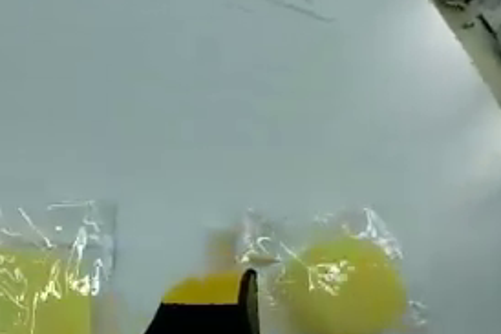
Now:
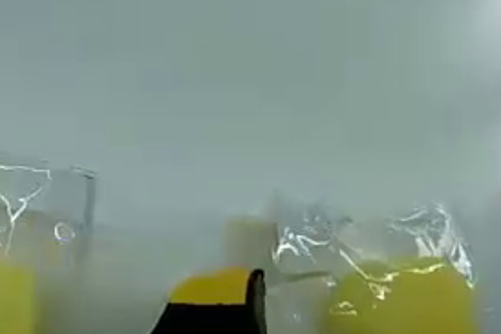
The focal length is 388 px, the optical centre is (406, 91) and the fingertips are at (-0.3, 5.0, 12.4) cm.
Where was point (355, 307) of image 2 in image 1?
[299, 283]
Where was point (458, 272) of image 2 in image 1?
[379, 248]
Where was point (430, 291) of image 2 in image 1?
[353, 261]
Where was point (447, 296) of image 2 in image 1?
[369, 265]
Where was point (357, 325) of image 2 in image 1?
[303, 297]
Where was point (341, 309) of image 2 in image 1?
[288, 285]
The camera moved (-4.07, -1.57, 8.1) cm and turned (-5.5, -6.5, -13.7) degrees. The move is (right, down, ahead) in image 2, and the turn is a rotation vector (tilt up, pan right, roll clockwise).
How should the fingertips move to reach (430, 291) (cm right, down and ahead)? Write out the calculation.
Same point in image 1: (353, 261)
Lens distortion: large, but it mostly cancels out here
Without the rotation = (353, 261) rotated by (5.5, 6.5, 13.7) degrees = (366, 205)
Shift in y = 205 - 291 = -86 px
Pixels from centre = 205 - 91 = 114 px
Depth = (focal length · move down - pixels from centre · move ahead) / shift = (388 · (-1.57) - 114 · 8.1) / (-86) = (-609.16 - 923.4) / (-86) = -1532.56 / (-86) = 17.8 cm
Right of the camera ≈ 1.2 cm
Down from the camera ≈ 10.1 cm
From the fingertips = (right, down, depth) - fingertips = (1.2, 10.1, 17.8) - (-0.3, 5.0, 12.4) = (1.5, 5.1, 5.4) cm
Between the fingers? no
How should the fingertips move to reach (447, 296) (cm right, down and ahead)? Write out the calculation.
Same point in image 1: (369, 265)
Lens distortion: too large to triangulate
Depth by eye ≈ 17.6 cm
Right of the camera ≈ 2.1 cm
Down from the camera ≈ 10.4 cm
From the fingertips = (right, down, depth) - fingertips = (2.1, 10.4, 17.6) - (-0.3, 5.0, 12.4) = (2.4, 5.4, 5.2) cm
Between the fingers? no
